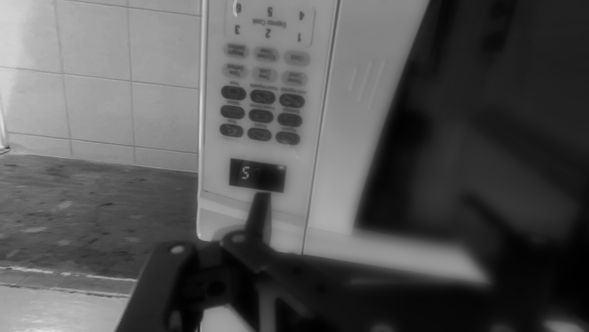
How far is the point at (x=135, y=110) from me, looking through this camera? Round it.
roughly 55 centimeters
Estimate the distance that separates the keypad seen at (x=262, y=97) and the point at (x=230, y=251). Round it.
roughly 11 centimeters
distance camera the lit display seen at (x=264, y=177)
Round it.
roughly 21 centimeters
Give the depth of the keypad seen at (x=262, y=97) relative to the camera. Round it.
roughly 19 centimeters
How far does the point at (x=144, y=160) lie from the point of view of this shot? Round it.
roughly 58 centimeters
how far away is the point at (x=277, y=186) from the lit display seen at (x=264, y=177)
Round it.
roughly 1 centimeter
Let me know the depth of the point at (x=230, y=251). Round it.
roughly 11 centimeters
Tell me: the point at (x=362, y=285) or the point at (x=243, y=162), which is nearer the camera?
the point at (x=362, y=285)
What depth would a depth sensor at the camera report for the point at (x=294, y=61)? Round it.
roughly 19 centimeters
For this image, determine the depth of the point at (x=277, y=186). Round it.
roughly 21 centimeters
